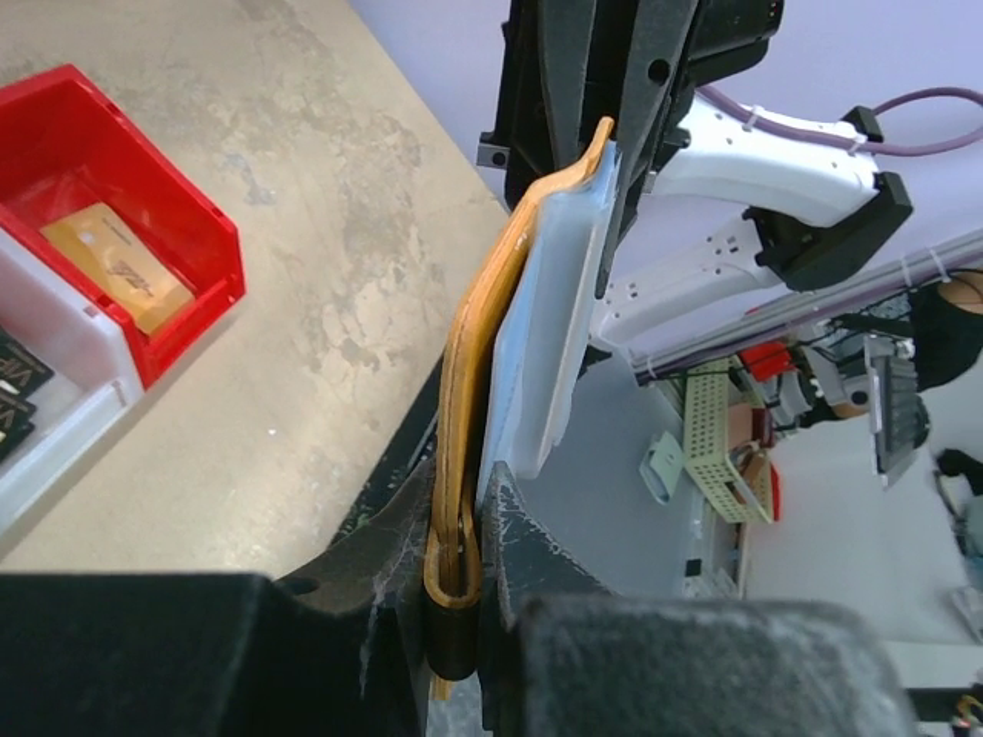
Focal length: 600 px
Which of right or left would make the claim 'the tan card seen at column 115, row 264 isn't on the gripper's ___' the truth, judging by the camera view? Return JSON. -> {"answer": "right"}
Judging by the camera image, is 'the gripper is not to the left of the tan card seen at column 115, row 264' false or true? Return JSON. -> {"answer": "true"}
